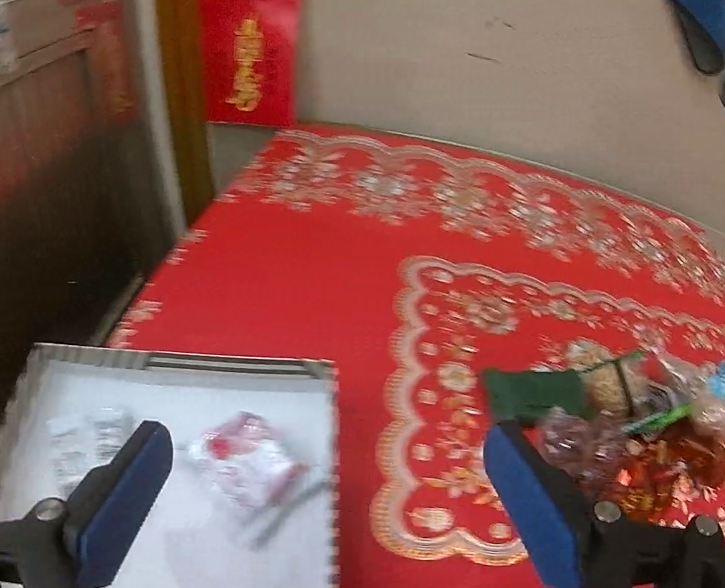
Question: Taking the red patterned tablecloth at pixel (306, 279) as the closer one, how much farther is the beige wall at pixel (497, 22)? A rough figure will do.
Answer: roughly 5 inches

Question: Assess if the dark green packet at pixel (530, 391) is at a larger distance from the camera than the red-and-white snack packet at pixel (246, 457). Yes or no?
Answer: yes

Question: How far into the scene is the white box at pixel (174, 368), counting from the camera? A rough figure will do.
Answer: roughly 10 inches

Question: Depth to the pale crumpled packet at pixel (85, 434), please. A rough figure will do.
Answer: roughly 8 inches

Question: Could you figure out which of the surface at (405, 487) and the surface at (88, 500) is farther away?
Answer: the surface at (405, 487)

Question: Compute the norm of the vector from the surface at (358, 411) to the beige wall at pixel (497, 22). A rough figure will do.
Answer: roughly 23 inches

